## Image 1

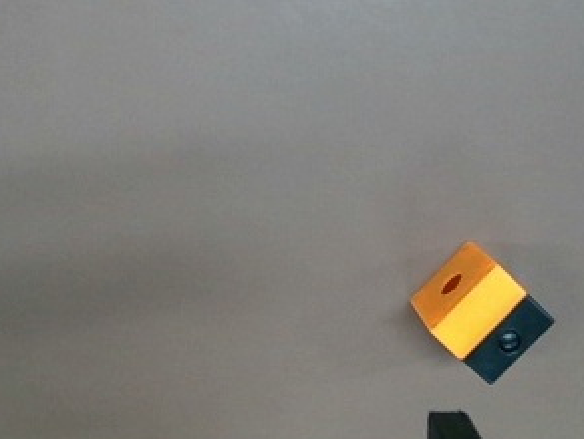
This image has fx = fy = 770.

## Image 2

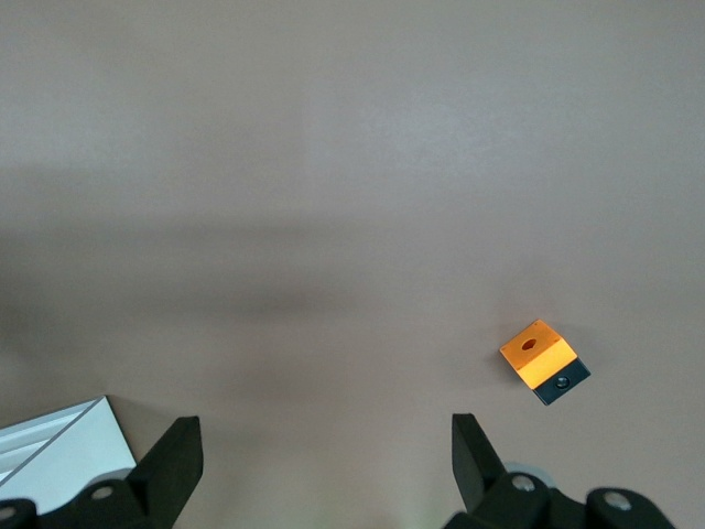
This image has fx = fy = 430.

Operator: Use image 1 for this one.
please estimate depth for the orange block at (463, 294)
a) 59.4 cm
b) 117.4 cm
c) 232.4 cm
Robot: a
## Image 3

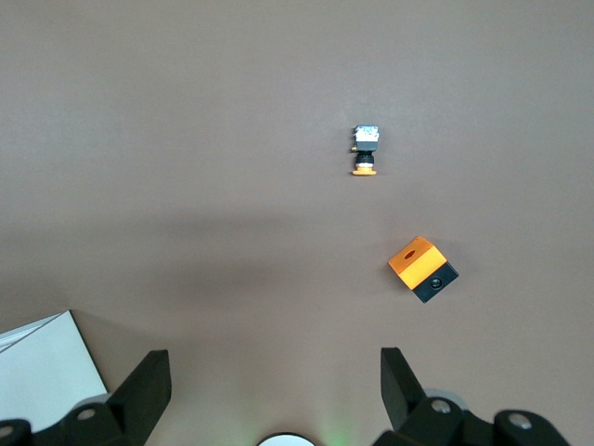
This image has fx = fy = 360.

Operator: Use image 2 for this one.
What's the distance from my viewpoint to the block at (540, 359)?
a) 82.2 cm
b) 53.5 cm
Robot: b
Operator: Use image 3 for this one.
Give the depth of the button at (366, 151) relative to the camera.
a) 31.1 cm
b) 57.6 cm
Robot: b
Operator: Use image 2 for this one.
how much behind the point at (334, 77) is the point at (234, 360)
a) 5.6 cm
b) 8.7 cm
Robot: b
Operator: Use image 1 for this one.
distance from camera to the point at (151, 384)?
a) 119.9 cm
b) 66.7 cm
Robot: b
